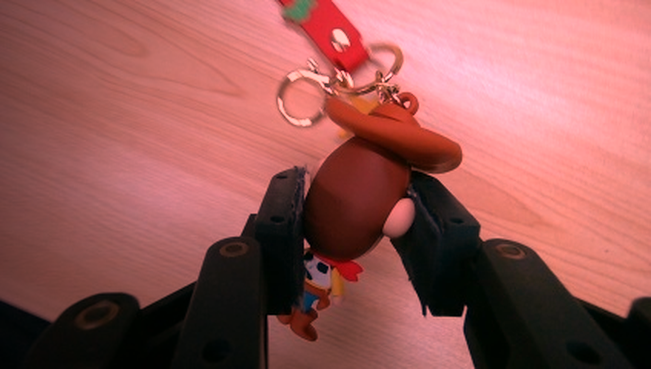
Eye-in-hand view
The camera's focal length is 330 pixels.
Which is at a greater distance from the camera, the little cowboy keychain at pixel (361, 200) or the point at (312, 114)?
The point at (312, 114)
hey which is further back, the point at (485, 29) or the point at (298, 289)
The point at (485, 29)
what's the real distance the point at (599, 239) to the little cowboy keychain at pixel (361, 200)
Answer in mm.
122 millimeters
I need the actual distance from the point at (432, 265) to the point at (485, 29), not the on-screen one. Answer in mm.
115 millimeters
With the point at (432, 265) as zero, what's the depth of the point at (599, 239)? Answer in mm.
65 millimeters
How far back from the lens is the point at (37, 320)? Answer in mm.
161 millimeters
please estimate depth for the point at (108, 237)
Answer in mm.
155 millimeters
